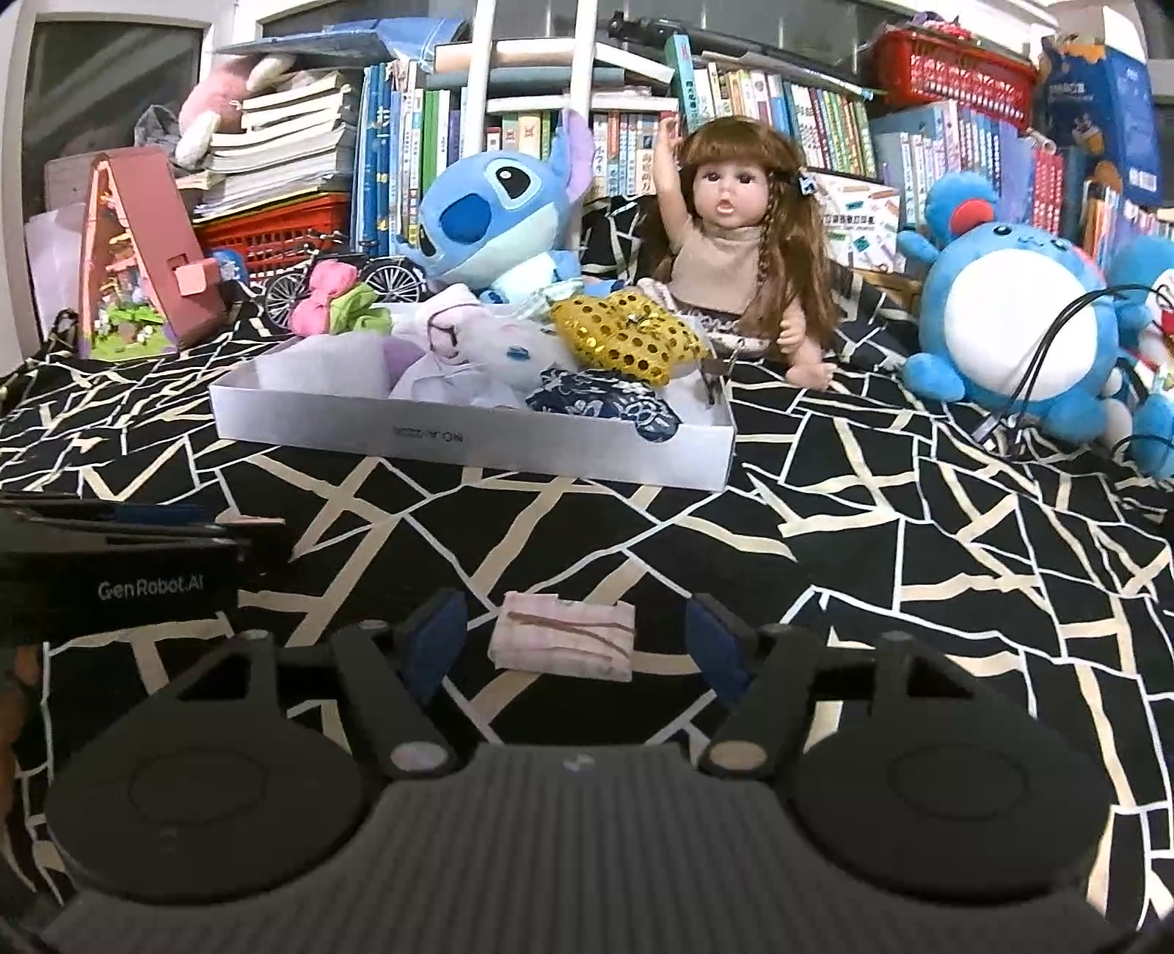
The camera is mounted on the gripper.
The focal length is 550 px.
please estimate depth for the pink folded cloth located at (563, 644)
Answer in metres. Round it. Roughly 0.17 m from the viewpoint.
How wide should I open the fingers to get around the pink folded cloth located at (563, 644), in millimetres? Probably around 25 mm.
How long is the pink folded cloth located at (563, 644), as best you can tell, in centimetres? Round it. close to 4 cm
